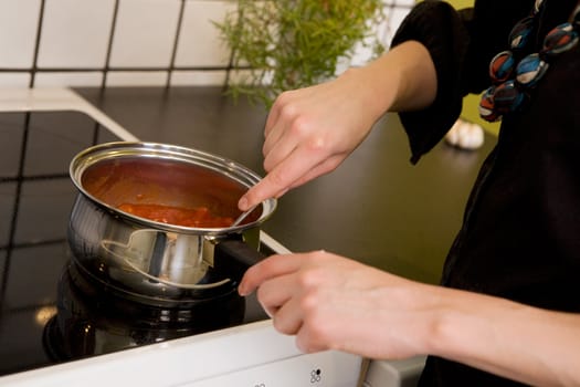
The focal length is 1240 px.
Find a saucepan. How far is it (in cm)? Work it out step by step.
Pixel: (162, 219)
Endpoints: (76, 201), (257, 241)
Size in pixels = √((257 − 76)² + (241 − 201)²) = 185 px
True size ≈ 16.5 cm
Depth = focal length × true size / size in pixels = 1240 × 16.5 / 185 = 110.6 cm
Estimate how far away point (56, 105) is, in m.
1.489
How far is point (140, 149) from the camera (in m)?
1.218
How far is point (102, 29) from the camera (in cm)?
155.0
